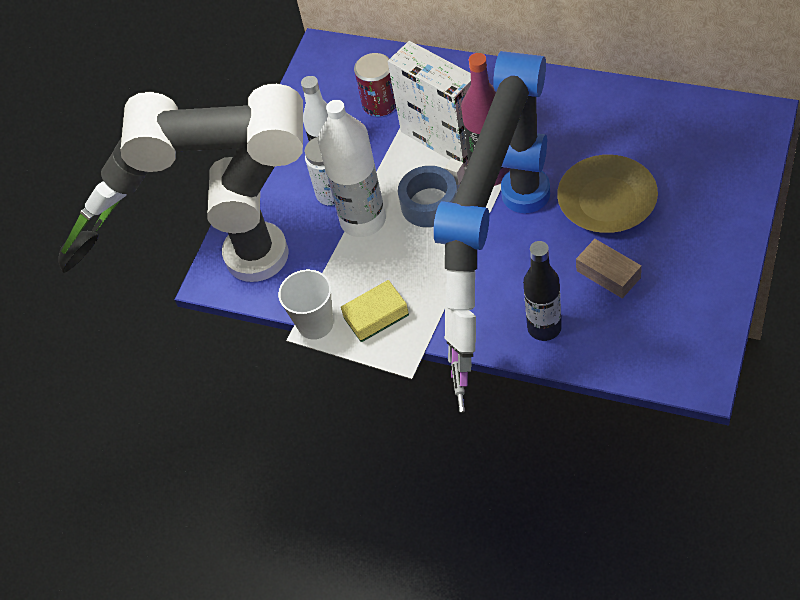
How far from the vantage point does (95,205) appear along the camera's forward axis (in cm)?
227.4

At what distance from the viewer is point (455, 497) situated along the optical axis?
308.4 cm

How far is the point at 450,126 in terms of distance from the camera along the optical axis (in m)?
2.429

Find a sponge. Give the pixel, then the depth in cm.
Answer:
(374, 310), 230.7 cm

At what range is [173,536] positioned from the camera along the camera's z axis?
312.1 centimetres

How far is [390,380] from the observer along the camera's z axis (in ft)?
10.775

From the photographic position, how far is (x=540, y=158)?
2.325 meters

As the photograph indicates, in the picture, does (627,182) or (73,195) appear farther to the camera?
(73,195)

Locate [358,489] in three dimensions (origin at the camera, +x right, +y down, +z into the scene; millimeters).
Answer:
(-99, 450, 3128)

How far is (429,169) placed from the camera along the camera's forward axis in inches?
96.68

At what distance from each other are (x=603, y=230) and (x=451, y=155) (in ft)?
1.109

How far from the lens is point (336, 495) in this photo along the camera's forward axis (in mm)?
3126

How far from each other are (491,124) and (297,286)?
45.1 centimetres

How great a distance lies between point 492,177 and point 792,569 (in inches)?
51.41

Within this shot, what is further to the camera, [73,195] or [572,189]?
[73,195]

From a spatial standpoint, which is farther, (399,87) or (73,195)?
(73,195)

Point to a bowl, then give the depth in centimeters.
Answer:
[77,250], 244.3 centimeters

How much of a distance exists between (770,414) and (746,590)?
44.5 centimetres

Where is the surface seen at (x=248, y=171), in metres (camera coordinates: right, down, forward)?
(-0.254, -0.215, 2.204)
